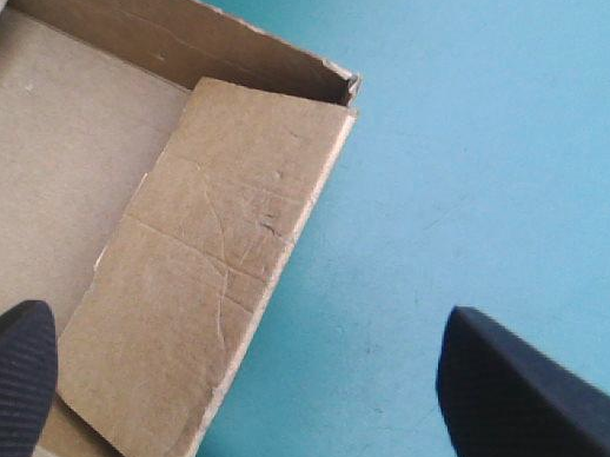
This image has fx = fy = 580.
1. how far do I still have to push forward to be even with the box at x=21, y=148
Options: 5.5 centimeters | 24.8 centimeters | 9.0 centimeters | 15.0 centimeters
24.8 centimeters
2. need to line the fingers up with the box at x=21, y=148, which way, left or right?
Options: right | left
left
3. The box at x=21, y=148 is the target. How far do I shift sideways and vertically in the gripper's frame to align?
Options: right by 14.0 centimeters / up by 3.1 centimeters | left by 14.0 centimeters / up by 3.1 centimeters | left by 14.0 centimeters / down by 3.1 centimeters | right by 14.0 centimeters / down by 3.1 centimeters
left by 14.0 centimeters / down by 3.1 centimeters
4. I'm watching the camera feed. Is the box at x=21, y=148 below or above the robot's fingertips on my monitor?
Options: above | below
above
